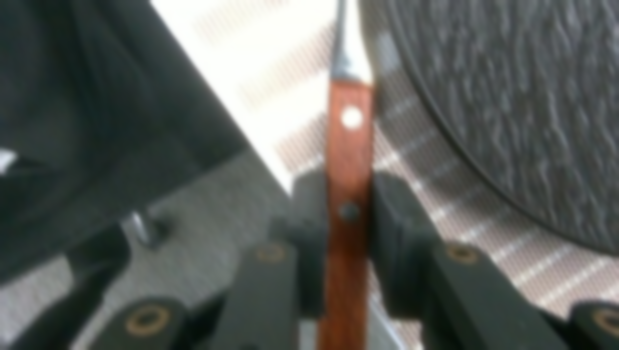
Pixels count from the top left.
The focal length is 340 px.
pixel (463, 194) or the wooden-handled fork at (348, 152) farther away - Pixel (463, 194)
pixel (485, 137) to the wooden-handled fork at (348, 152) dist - 40 mm
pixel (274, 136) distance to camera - 110 mm
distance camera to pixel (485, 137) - 95 mm
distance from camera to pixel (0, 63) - 158 mm
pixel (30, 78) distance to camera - 169 mm
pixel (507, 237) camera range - 118 mm
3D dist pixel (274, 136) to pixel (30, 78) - 143 mm
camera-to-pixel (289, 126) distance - 110 mm
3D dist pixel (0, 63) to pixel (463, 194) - 206 mm
